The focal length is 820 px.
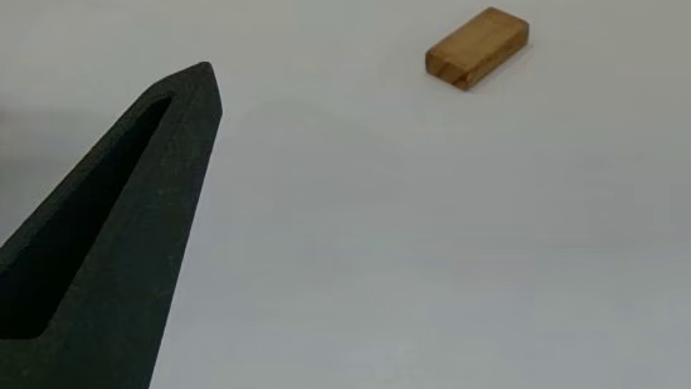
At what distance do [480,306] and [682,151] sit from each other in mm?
134

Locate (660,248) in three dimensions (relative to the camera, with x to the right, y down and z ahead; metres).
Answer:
(0.133, 0.023, 0.332)

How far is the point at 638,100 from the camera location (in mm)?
400

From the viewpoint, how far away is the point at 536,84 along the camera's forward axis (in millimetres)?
419

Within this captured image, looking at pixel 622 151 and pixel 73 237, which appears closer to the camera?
pixel 73 237

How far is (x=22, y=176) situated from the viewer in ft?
1.347

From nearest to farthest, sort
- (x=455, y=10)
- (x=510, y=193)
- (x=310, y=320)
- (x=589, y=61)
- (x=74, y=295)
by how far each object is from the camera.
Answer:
(x=74, y=295) < (x=310, y=320) < (x=510, y=193) < (x=589, y=61) < (x=455, y=10)

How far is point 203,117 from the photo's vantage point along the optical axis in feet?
0.384

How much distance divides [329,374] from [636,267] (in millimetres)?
131

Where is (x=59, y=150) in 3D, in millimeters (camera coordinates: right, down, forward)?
(-139, -23, 422)

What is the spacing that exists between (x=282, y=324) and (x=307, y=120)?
12.6 cm

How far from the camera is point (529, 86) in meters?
0.418

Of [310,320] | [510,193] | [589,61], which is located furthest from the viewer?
[589,61]

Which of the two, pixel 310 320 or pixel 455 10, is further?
pixel 455 10

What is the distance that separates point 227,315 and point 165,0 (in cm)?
25.6

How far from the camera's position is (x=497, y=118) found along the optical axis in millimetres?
403

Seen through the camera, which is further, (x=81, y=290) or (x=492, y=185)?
(x=492, y=185)

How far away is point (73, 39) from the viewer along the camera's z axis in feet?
1.626

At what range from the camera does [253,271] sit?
1.149 ft

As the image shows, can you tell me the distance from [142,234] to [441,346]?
9.09 inches

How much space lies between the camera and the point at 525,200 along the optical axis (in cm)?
36.1

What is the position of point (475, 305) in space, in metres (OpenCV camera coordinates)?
(0.052, 0.044, 0.324)

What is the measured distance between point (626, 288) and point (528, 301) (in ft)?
0.132
